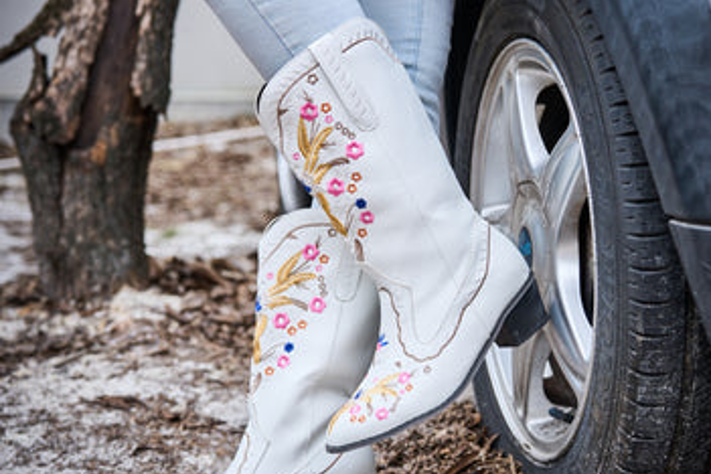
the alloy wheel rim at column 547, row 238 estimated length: 0.40 m
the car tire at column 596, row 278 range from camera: 1.26 m
